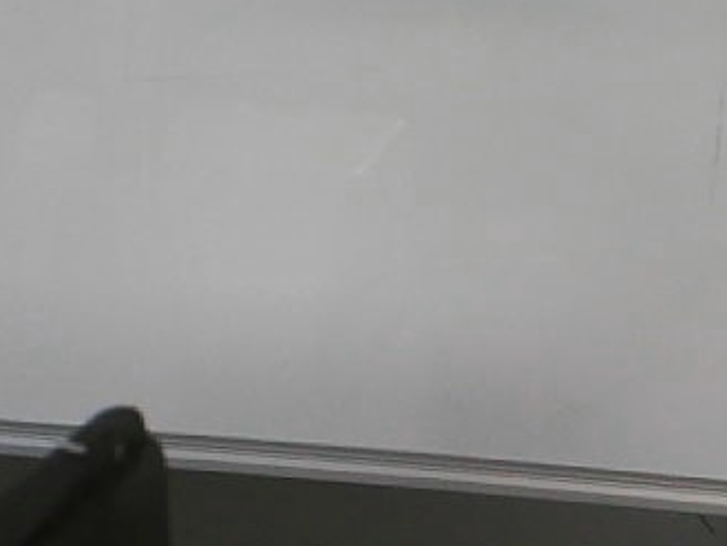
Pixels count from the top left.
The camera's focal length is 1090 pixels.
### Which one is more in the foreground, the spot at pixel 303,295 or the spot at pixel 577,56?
the spot at pixel 577,56

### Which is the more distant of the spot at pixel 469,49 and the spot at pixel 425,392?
the spot at pixel 425,392

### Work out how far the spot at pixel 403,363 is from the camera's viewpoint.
40.3 cm

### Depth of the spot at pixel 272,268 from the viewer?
38.4 cm

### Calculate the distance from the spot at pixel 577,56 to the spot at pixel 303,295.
13.3 cm

